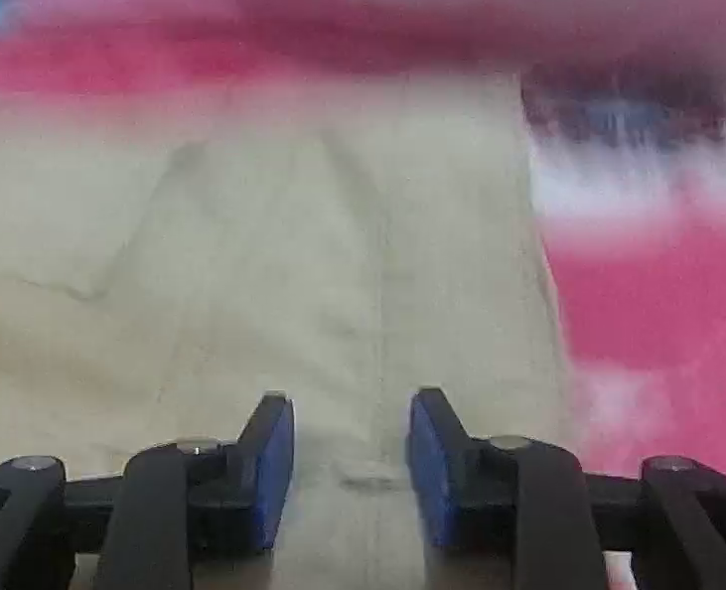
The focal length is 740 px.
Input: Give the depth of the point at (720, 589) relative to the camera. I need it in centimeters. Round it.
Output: 6
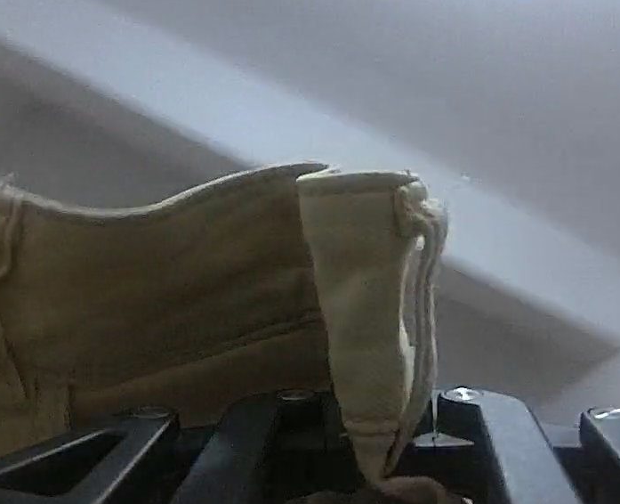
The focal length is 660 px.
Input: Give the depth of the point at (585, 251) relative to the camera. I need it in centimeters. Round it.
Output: 236
